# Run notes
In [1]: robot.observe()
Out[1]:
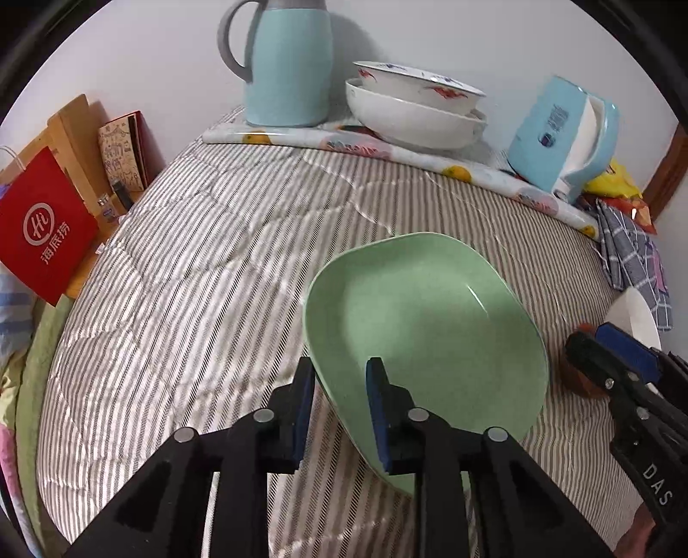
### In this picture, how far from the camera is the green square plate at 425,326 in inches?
Approximately 6.3 in.

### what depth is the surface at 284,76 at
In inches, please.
Approximately 9.3 in.

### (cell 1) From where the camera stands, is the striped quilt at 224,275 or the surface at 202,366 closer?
The surface at 202,366.

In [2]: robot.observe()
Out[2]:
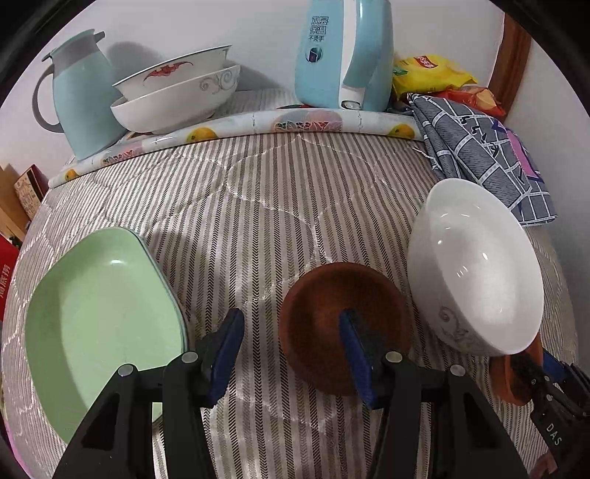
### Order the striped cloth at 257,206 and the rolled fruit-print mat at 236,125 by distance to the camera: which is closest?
The striped cloth.

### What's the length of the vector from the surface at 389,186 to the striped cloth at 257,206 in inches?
Approximately 5.0 in.

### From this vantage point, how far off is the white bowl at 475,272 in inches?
Approximately 5.4 in.

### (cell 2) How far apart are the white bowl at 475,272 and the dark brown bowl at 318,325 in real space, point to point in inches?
Approximately 5.4 in.

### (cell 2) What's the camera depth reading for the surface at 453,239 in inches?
Approximately 5.5 in.

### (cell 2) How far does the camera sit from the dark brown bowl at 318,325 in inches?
Approximately 4.8 in.

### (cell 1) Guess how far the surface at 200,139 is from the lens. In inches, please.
Approximately 11.4 in.

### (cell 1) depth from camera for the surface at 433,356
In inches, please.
Approximately 6.0 in.

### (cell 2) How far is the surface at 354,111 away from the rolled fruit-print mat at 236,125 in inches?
Approximately 5.5 in.

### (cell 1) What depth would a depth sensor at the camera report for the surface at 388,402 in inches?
Approximately 3.3 in.

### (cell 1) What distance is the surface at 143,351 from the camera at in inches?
Approximately 6.0 in.

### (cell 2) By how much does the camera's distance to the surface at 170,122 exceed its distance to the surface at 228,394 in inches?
Approximately 3.7 in.

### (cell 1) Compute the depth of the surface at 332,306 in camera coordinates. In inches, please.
Approximately 5.7 in.

